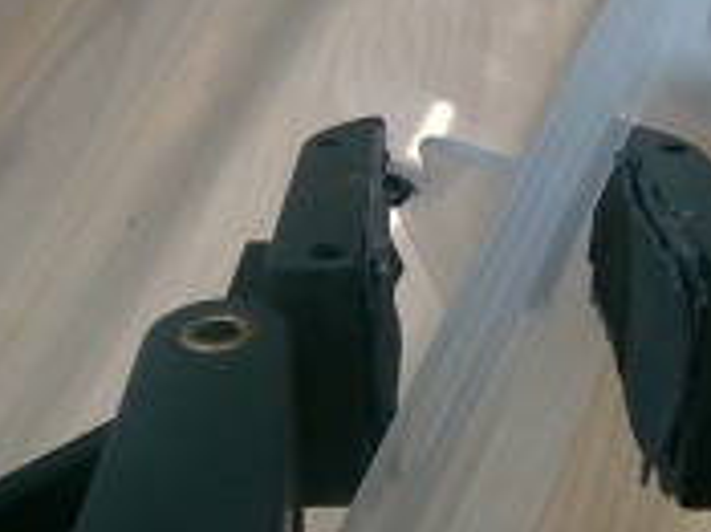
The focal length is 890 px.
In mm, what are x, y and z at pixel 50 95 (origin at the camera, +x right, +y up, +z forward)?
(-82, 46, 243)

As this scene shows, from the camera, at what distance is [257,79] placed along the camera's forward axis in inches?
8.94

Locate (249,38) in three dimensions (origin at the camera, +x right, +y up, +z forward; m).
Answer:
(-0.028, 0.061, 0.234)

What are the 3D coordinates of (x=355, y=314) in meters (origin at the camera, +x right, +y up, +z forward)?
(0.000, -0.004, 0.082)

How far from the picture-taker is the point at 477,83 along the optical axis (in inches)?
8.24

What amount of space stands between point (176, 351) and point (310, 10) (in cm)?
17.4

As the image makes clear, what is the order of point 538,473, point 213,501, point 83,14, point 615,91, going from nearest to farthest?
point 213,501
point 615,91
point 538,473
point 83,14

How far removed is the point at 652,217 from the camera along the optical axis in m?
0.088

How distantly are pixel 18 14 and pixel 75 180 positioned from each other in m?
0.067

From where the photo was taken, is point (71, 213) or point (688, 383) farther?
point (71, 213)

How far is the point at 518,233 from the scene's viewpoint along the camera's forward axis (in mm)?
97

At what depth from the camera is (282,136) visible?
217 millimetres

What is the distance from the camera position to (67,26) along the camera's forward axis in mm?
254

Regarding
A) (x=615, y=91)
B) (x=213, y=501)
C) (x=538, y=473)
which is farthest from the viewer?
(x=538, y=473)

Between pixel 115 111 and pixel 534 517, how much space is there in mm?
147

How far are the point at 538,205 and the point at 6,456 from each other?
0.148 meters

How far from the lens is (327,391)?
84 millimetres

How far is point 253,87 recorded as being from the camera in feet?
0.743

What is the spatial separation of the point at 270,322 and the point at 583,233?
0.040m

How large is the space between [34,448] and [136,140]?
0.258ft

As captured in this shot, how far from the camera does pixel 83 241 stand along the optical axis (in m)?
0.219

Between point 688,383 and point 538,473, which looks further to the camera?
point 538,473

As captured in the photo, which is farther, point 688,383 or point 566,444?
point 566,444
